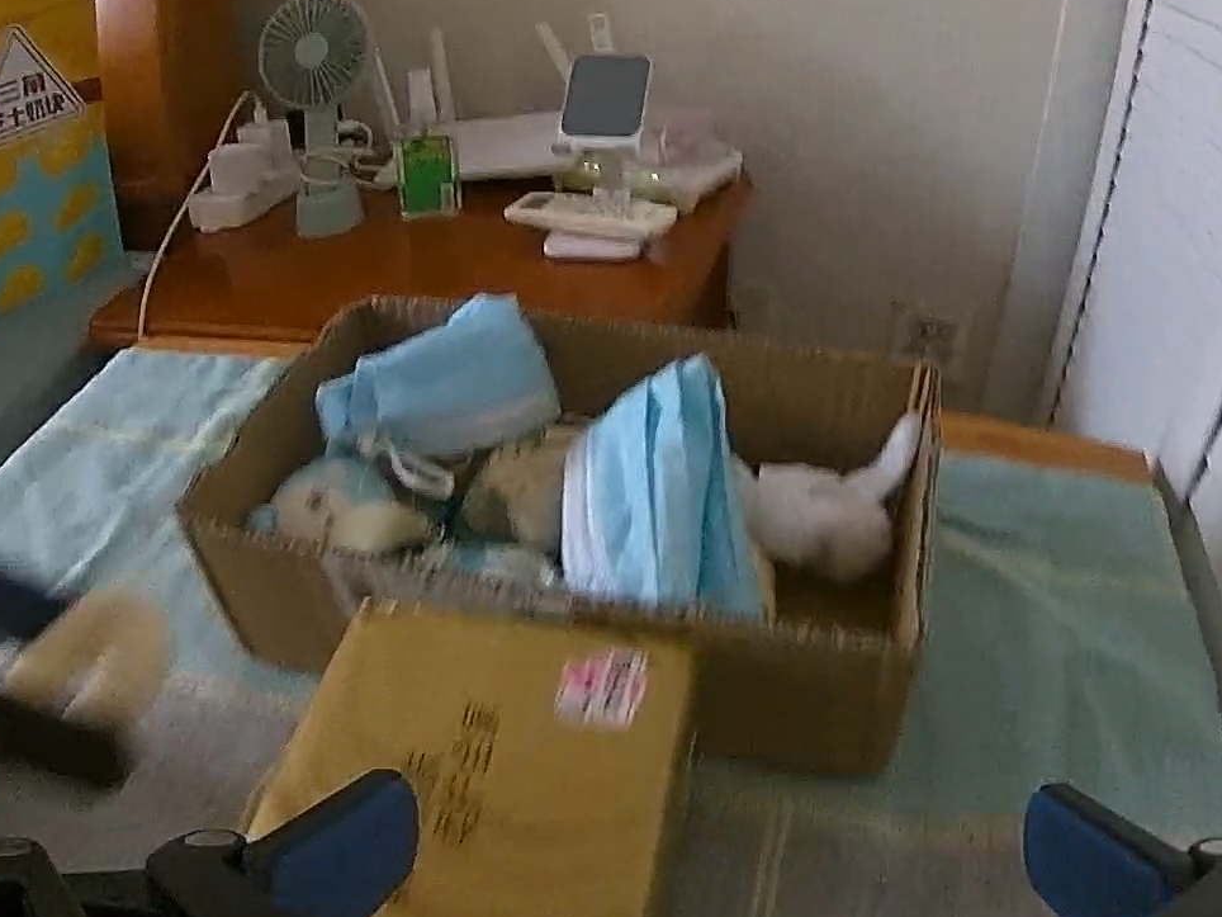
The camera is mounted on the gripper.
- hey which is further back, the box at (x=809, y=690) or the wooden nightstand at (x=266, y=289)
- the wooden nightstand
